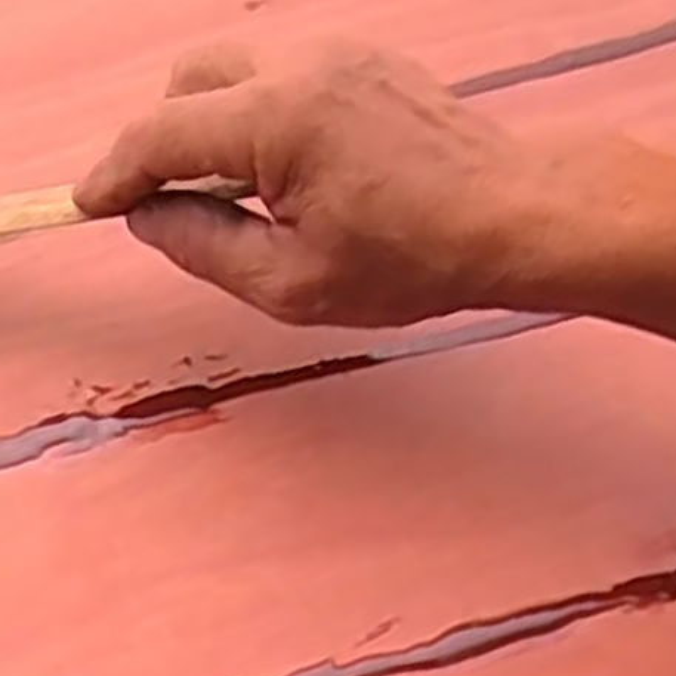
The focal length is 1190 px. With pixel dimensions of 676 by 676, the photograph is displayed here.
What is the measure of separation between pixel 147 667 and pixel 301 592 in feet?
0.177

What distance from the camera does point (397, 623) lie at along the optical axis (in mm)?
370

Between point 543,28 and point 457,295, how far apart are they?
229 mm

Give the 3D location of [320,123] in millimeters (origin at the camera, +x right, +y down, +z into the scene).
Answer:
(-5, -59, 329)

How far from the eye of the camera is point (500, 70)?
20.19 inches

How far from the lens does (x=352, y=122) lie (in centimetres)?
33.2

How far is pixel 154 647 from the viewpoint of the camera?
35.3 centimetres

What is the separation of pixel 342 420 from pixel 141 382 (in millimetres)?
71

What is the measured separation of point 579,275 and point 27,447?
0.186 metres

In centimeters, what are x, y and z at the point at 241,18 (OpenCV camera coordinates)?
(-4.2, -13.8, 51.6)

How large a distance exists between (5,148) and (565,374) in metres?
0.227

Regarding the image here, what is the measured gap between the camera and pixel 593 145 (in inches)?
13.63

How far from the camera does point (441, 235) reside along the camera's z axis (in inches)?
13.01

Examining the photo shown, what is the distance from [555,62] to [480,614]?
25.4cm

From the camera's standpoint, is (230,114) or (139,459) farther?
(139,459)

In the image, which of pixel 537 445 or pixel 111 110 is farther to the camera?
pixel 111 110

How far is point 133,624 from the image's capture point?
35.6 centimetres

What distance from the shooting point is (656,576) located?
1.287 feet

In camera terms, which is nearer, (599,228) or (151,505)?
(599,228)

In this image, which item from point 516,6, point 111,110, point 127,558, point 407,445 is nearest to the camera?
point 127,558

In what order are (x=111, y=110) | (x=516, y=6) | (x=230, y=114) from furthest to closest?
(x=516, y=6) → (x=111, y=110) → (x=230, y=114)

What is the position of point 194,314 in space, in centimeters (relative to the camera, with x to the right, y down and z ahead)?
(-5.2, -0.8, 42.4)

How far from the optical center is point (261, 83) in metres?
0.332
